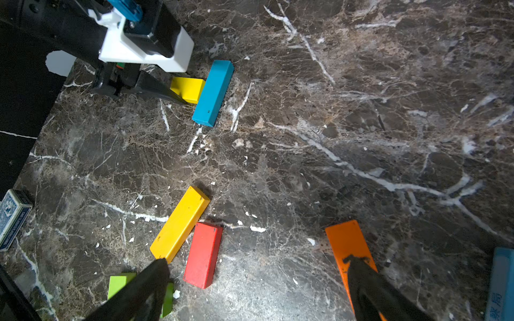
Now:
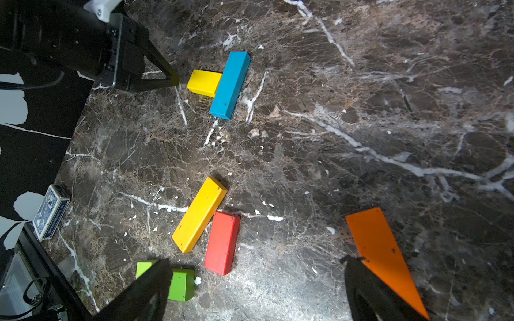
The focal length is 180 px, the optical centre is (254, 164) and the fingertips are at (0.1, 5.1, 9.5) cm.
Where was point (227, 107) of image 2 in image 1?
[210, 115]
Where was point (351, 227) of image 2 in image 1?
[330, 238]
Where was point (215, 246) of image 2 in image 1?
[195, 258]
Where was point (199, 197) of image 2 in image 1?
[180, 206]
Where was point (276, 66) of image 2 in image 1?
[261, 78]
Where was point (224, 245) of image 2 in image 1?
[206, 256]
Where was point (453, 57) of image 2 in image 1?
[420, 84]
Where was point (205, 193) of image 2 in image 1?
[187, 202]
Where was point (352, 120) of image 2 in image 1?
[332, 135]
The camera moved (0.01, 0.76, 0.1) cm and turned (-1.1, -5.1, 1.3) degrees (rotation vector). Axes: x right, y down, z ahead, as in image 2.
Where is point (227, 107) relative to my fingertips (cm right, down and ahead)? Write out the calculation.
Same point in image 1: (210, 115)
Lens distortion: small
Without the rotation = (210, 115) rotated by (1.1, 5.1, -1.3) degrees = (225, 113)
Shift in y = 113 − 107 = 6 px, too small to triangulate
Estimated depth ≈ 24.4 cm
Right of the camera ≈ -3.6 cm
Down from the camera ≈ -7.2 cm
Offset = (right, down, depth) − fingertips = (-3.6, -7.2, 24.4) − (0.1, 5.1, 9.5) = (-3.7, -12.3, 14.9) cm
Between the fingers? no
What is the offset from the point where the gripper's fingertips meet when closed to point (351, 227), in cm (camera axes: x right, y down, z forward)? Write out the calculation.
Same point in image 1: (330, 238)
Lens distortion: small
Without the rotation = (330, 238) rotated by (1.1, 5.1, -1.3) degrees = (351, 235)
Shift in y = 235 − 227 = 8 px, too small to triangulate
Estimated depth ≈ 15.9 cm
Right of the camera ≈ 8.6 cm
Down from the camera ≈ 5.1 cm
Offset = (right, down, depth) − fingertips = (8.6, 5.1, 15.9) − (0.1, 5.1, 9.5) = (8.5, 0.0, 6.4) cm
Between the fingers? no
